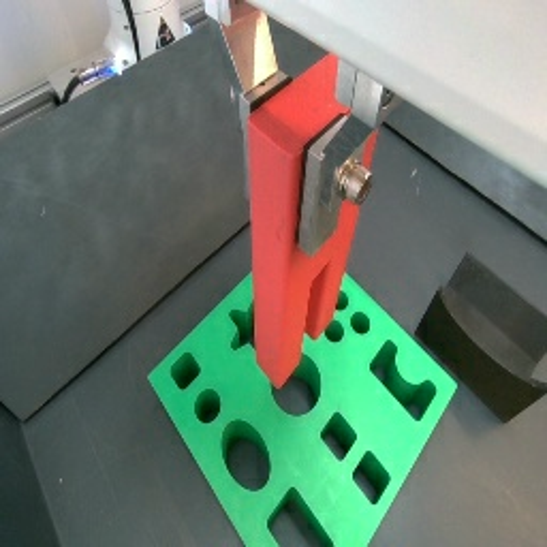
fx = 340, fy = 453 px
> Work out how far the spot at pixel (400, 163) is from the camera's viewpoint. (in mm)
Depth: 557 millimeters.
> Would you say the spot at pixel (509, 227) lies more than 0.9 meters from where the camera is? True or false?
False.
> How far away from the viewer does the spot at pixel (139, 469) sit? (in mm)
Somewhere near 356 millimeters.
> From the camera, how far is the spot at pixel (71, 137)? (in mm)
Roughly 361 millimeters.
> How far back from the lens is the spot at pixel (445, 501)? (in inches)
It's 13.2 inches away.
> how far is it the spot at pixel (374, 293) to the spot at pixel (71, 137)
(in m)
My estimate is 0.389 meters.
